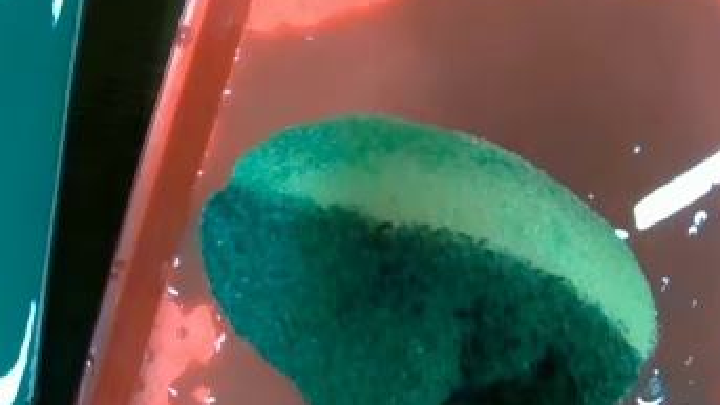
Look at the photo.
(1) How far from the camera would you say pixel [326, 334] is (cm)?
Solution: Approx. 8.1 centimeters
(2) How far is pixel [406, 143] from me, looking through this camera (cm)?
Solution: Approx. 8.1 centimeters
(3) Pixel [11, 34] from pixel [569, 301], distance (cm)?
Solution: Approx. 13.6 centimeters
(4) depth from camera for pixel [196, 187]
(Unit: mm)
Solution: Approx. 172 millimeters
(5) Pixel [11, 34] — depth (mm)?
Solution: Approx. 155 millimeters
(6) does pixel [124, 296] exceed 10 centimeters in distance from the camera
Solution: Yep
